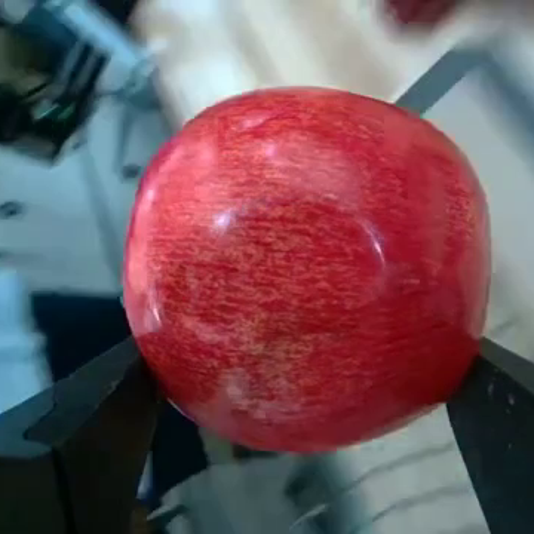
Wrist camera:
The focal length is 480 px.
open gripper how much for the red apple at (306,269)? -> approx. 6.3cm
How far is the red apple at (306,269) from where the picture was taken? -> approx. 7.6cm
